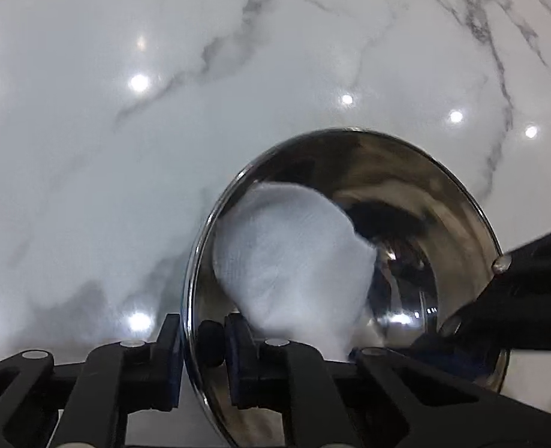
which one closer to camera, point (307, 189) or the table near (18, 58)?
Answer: point (307, 189)
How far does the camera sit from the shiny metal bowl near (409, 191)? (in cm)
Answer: about 17.1 cm
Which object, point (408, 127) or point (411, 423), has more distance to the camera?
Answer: point (408, 127)
